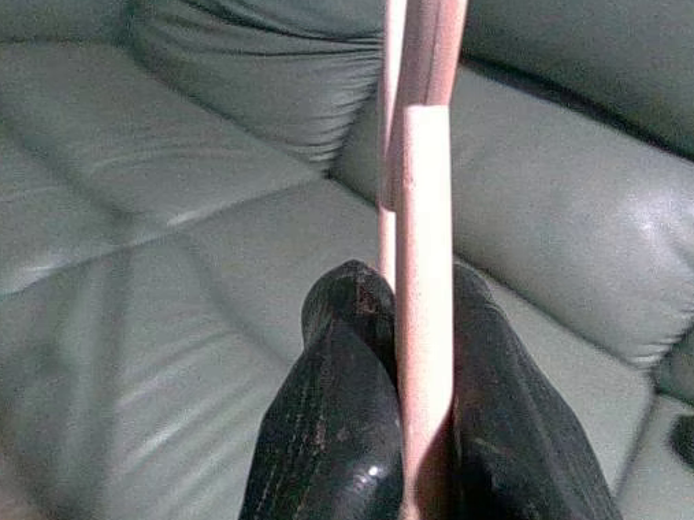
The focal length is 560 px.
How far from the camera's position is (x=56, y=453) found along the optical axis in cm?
42.4

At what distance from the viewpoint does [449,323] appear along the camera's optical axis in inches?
2.60

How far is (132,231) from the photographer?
597 mm

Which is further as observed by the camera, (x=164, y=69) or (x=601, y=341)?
(x=164, y=69)

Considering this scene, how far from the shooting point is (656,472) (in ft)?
1.704

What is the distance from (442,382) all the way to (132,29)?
102.9cm

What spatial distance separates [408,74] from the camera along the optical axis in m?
0.068

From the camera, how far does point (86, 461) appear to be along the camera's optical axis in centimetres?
41.3

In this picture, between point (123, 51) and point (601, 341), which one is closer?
point (601, 341)

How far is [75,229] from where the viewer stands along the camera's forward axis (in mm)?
571

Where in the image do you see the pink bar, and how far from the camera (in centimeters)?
(420, 175), 6.7 centimeters

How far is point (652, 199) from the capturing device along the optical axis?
63.8cm

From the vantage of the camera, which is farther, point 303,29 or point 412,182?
point 303,29

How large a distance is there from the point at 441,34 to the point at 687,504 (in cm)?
57.8

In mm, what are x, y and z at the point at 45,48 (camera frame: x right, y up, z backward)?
(-483, 339, -876)

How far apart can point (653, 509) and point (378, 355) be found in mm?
536

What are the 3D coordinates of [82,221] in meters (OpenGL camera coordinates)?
(-0.281, 0.041, -0.585)
